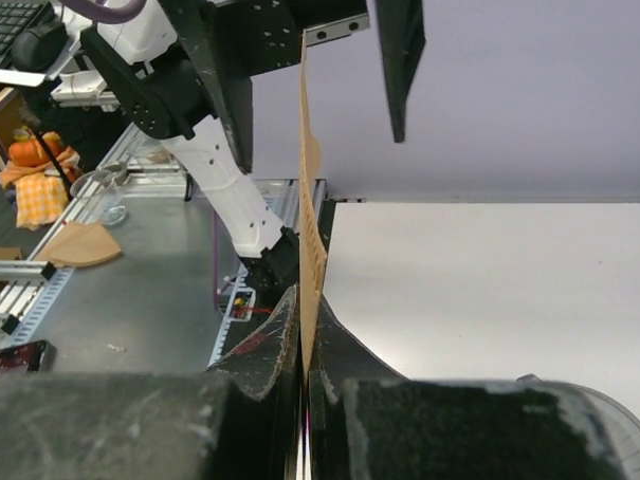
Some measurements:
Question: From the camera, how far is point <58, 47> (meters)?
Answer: 0.608 meters.

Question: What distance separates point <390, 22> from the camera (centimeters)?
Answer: 18.5 centimeters.

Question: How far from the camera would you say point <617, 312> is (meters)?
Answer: 0.616 meters.

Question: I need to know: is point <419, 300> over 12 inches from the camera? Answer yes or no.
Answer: Yes.

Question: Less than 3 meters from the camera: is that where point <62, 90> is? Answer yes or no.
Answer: Yes.

